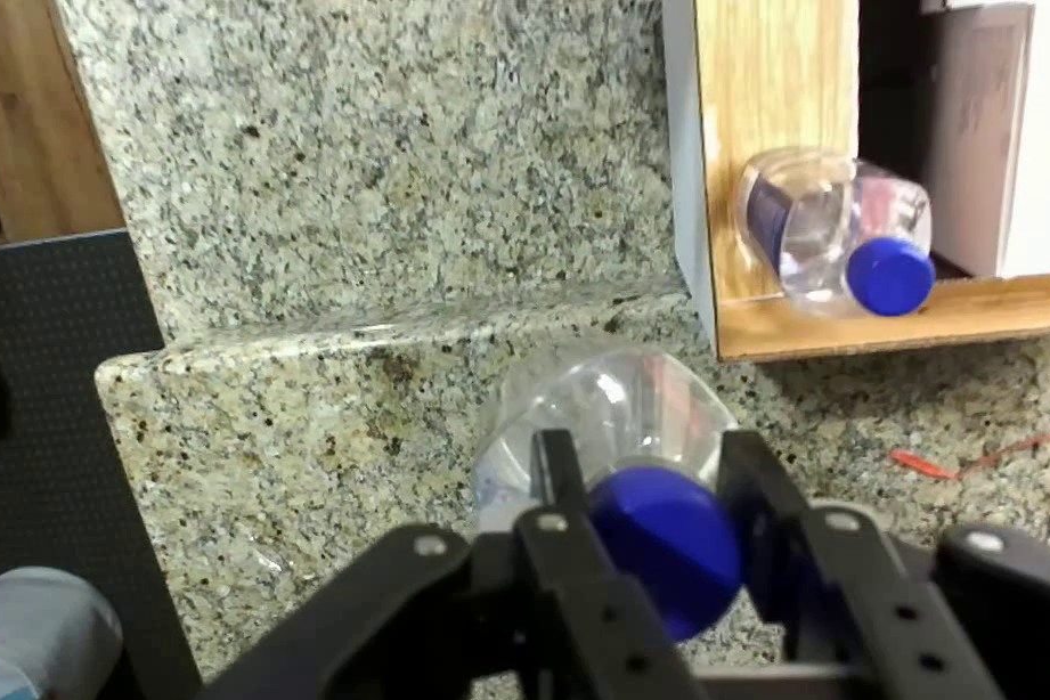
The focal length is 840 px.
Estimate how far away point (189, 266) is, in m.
0.717
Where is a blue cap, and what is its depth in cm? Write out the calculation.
Position in the image: (668, 546)
Edge pixels: (619, 470), (725, 612)
Size in pixels = √((725 - 619)² + (612 - 470)²) = 177 px
Actual size ≈ 3.1 cm
Depth = focal length · actual size / size in pixels = 840 · 3.1 / 177 = 14.7 cm
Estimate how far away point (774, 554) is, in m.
0.140
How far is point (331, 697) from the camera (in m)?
0.092
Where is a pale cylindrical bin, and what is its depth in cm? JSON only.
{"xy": [43, 632], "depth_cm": 164.8}
